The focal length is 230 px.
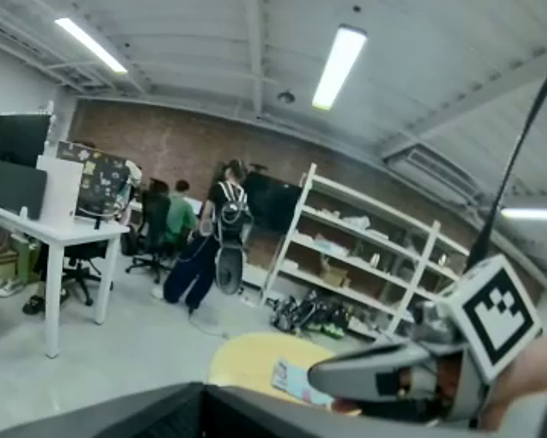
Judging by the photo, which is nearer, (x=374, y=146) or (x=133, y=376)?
(x=133, y=376)

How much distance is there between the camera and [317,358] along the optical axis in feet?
2.27

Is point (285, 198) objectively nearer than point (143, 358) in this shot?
No

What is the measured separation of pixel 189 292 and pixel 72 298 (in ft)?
3.69

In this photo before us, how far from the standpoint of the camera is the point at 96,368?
32.68 inches

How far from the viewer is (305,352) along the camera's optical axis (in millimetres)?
703

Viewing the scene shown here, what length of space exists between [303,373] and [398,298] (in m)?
3.98

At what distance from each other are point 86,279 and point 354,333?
12.458 ft

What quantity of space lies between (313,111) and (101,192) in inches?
130.64

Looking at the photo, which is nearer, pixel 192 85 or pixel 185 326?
pixel 185 326

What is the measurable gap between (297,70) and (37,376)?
3611 millimetres

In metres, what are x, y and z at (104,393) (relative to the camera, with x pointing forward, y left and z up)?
(0.714, 0.801, -0.868)

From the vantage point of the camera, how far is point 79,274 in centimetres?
144.6

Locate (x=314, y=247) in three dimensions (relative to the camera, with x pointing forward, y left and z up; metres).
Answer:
(3.195, -0.559, -0.368)

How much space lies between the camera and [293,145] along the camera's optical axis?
383.7 centimetres

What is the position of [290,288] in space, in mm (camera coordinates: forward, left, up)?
(3622, -296, -1082)

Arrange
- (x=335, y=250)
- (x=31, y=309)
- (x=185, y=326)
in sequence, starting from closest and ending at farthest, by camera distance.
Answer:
(x=31, y=309) → (x=185, y=326) → (x=335, y=250)

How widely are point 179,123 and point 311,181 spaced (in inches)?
93.25

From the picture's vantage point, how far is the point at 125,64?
2725 millimetres

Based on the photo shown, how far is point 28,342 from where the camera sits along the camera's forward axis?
2.227 feet

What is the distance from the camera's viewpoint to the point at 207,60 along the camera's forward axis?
2754 millimetres

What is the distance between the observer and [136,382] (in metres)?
0.90

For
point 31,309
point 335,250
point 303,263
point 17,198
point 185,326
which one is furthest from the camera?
point 303,263
